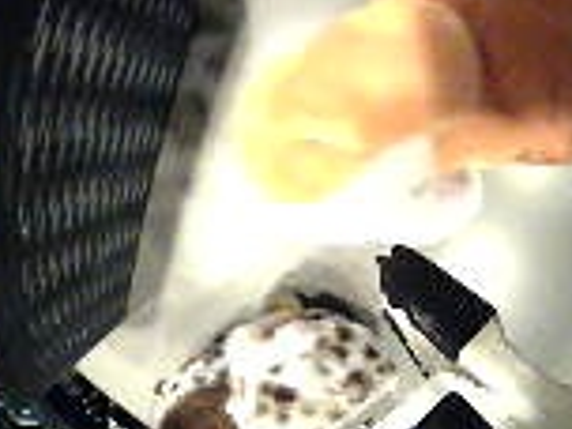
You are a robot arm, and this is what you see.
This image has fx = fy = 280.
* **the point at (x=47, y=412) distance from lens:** 12 inches
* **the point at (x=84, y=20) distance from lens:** 3 inches
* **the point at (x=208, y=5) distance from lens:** 6 inches
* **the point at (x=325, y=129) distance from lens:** 3 inches
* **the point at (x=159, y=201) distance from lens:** 8 inches
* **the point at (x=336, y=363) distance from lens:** 5 inches
